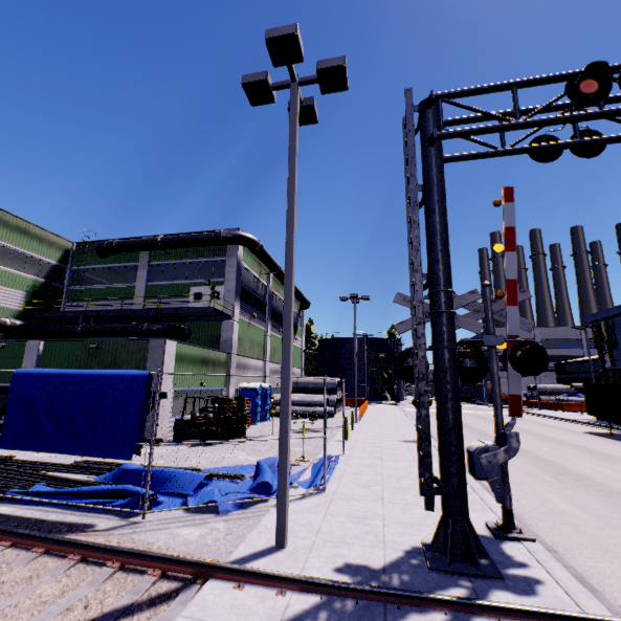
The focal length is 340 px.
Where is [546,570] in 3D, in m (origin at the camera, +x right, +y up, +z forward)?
(3.74, -4.14, 5.38)

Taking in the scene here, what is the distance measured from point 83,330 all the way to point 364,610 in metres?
27.4

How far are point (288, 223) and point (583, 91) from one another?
5.73 metres

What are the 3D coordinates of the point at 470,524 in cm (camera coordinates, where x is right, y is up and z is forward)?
(269, -361, 567)

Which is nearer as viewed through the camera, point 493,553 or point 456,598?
point 456,598

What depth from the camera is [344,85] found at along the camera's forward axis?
7.94 meters

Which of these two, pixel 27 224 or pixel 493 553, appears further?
pixel 27 224

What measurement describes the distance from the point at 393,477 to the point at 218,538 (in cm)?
618

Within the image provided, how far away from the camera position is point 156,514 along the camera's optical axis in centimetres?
744

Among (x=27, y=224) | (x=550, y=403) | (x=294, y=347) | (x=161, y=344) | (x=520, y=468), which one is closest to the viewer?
(x=520, y=468)

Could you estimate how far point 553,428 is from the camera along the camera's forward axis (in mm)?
27366

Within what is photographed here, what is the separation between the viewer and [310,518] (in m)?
7.13

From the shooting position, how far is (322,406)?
3023 cm

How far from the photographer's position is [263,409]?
26070 millimetres

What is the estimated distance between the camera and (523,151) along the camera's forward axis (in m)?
7.25

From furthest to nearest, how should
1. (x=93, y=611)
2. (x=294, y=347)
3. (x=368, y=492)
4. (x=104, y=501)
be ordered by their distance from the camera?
(x=294, y=347) > (x=368, y=492) > (x=104, y=501) > (x=93, y=611)

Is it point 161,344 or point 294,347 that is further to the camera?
point 294,347

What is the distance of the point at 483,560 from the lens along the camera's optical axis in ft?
18.0

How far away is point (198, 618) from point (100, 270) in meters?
31.2

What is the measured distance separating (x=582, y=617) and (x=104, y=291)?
3253cm

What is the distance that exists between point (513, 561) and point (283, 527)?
389cm

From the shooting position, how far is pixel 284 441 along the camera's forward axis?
6.17m

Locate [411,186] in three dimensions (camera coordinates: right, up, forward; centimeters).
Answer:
(199, 245, 677)
